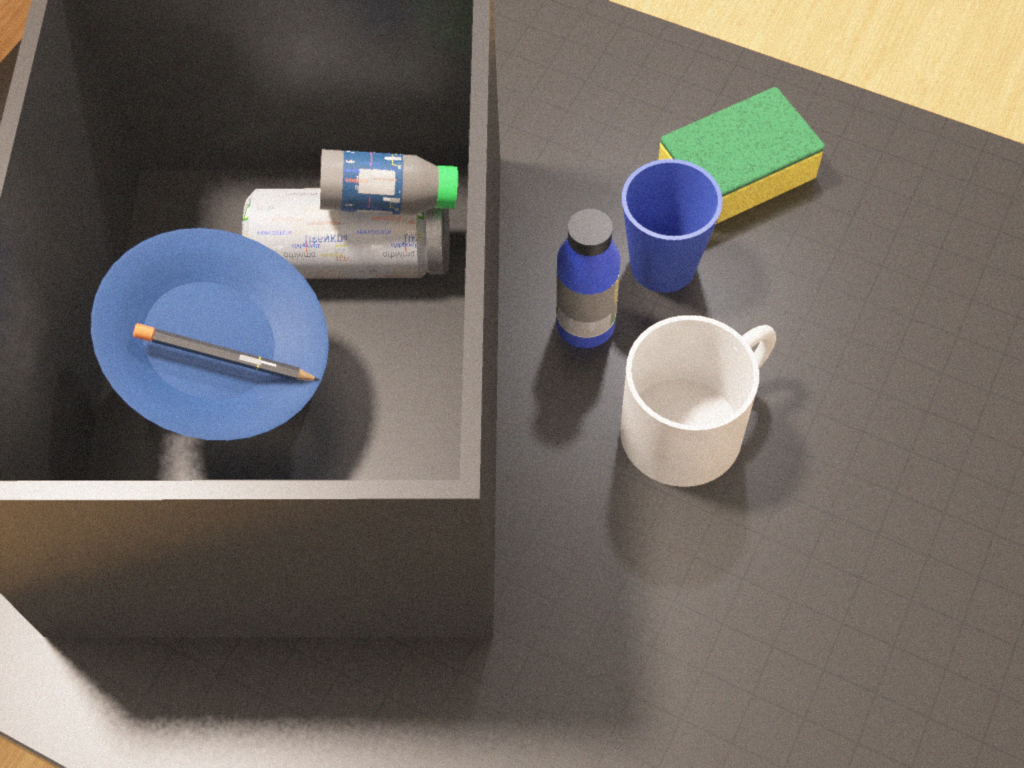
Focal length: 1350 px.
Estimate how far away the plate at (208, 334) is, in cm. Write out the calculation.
True size ≈ 15.5 cm
Endpoints: (91, 334), (327, 334)
Size in pixels = 327 - 91 = 236 px
Depth = focal length * true size / size in pixels = 1350 * 15.5 / 236 = 88.7 cm
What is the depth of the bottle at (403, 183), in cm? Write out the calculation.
True size ≈ 9.4 cm
Endpoints: (321, 179), (456, 187)
Size in pixels = sqrt((456 - 321)^2 + (187 - 179)^2) = 135 px
Depth = focal length * true size / size in pixels = 1350 * 9.4 / 135 = 94.0 cm
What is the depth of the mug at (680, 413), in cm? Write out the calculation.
True size ≈ 11.9 cm
Endpoints: (658, 481), (711, 319)
Size in pixels = sqrt((711 - 658)^2 + (481 - 319)^2) = 170 px
Depth = focal length * true size / size in pixels = 1350 * 11.9 / 170 = 94.5 cm
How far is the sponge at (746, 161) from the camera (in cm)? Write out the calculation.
True size ≈ 7.8 cm
Endpoints: (722, 110), (764, 200)
Size in pixels = sqrt((764 - 722)^2 + (200 - 110)^2) = 99 px
Depth = focal length * true size / size in pixels = 1350 * 7.8 / 99 = 106.4 cm
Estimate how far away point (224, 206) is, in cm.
106.8
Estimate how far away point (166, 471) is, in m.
0.95
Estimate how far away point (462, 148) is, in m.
1.06
